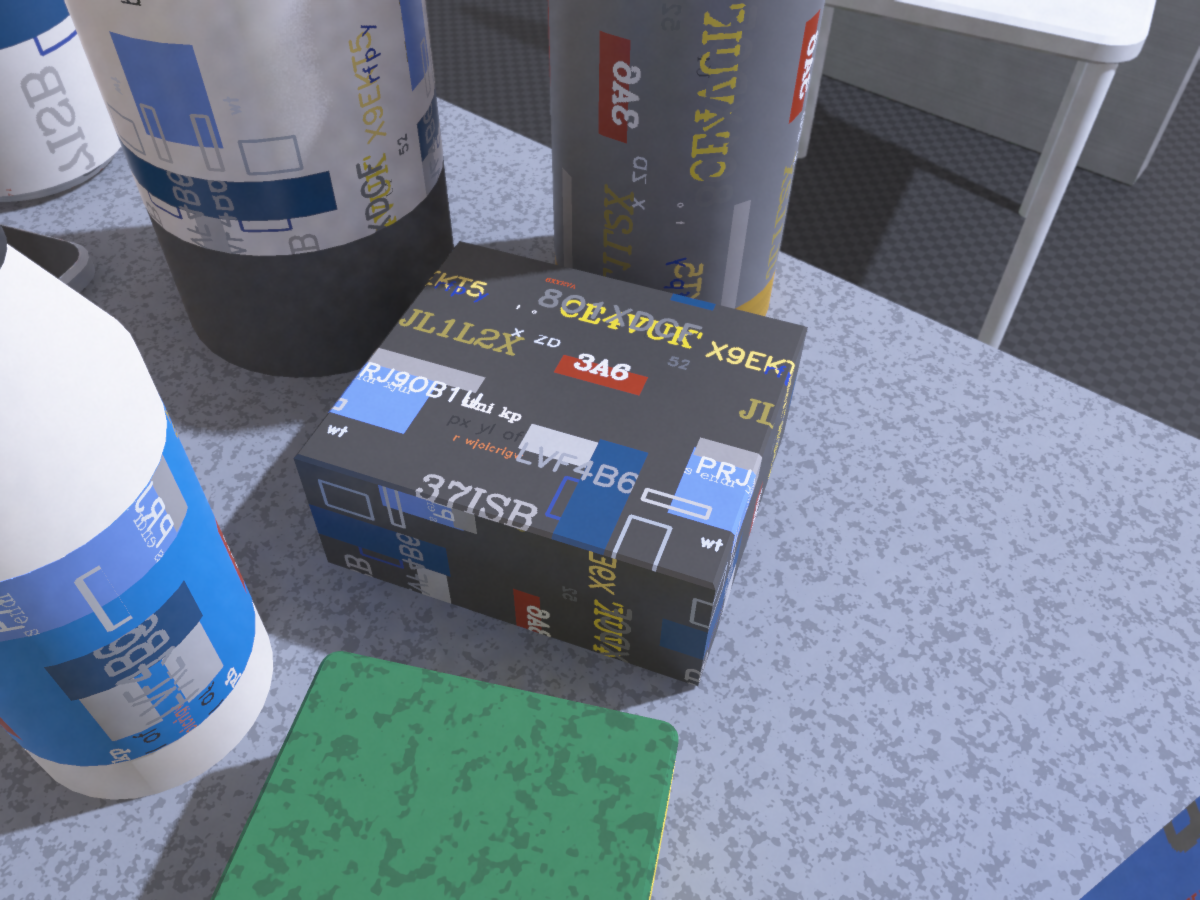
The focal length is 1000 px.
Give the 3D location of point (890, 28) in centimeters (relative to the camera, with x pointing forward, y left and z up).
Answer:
(172.0, -50.0, 72.5)

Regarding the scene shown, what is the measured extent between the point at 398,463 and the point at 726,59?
106mm

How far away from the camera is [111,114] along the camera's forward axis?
0.732 feet

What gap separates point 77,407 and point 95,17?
107 mm

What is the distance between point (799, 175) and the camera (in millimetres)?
1639

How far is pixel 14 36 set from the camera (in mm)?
278

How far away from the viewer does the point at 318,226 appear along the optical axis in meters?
0.230

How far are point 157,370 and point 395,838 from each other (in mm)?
162

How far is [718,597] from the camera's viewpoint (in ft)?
0.623

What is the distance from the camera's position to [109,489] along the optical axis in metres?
0.140

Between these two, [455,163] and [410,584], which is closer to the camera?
[410,584]

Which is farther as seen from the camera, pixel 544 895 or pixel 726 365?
pixel 726 365

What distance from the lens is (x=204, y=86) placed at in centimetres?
20.2

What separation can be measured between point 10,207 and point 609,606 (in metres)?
0.243

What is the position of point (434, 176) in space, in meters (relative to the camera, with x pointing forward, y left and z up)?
(0.252, 0.042, 0.069)

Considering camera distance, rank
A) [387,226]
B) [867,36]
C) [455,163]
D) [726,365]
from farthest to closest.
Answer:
[867,36], [455,163], [387,226], [726,365]

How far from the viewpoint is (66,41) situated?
0.957ft

